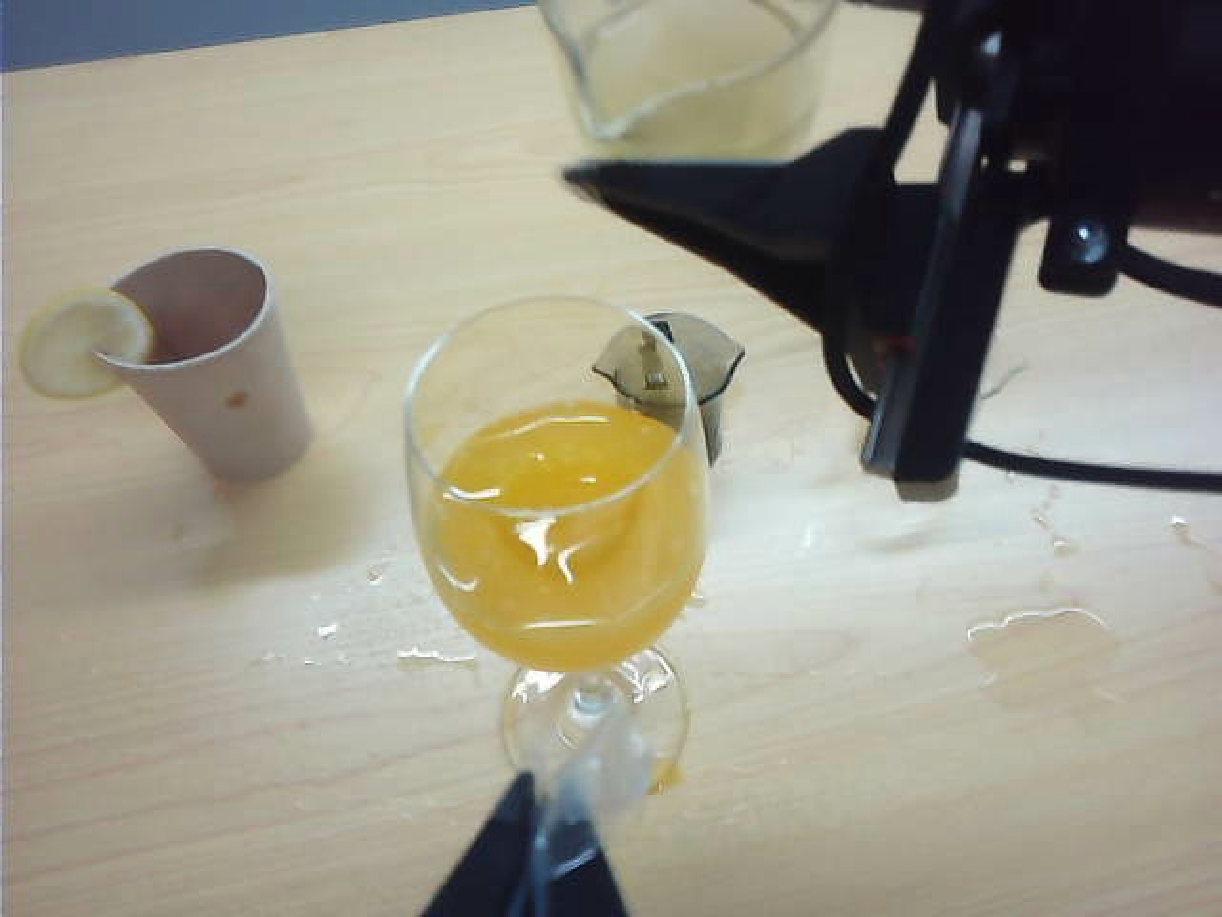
**Question:** A box must be placed so both the juice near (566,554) and the beige paper cup are to its right in the image. Which one should it sit just beside, the juice or the beige paper cup?
**Answer:** the beige paper cup

**Question:** Using top-left origin pixel coordinates, which of the juice or the beige paper cup has the minimum vertical coordinate?
**Answer:** the beige paper cup

**Question:** Drawing a vertical line through the juice, how many of the beige paper cup and the juice lie strictly to its left in the picture: one or none?
**Answer:** one

**Question:** Suppose a sound pulse were emitted from the camera. Which would it hit later, the beige paper cup or the juice?
**Answer:** the beige paper cup

**Question:** In a nearest-first ordering of the juice and the beige paper cup by distance from the camera, would placing the beige paper cup second be correct or wrong?
**Answer:** correct

